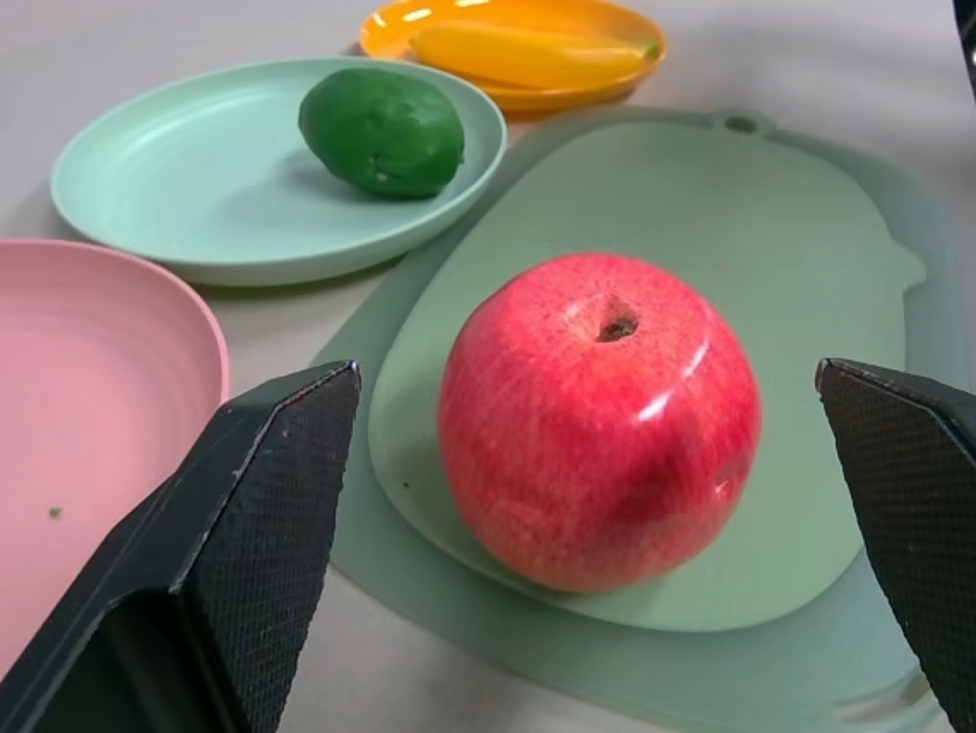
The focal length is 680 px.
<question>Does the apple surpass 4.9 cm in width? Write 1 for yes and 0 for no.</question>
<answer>1</answer>
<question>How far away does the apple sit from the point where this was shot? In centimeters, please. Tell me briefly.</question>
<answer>The camera is separated from the apple by 13.3 cm.</answer>
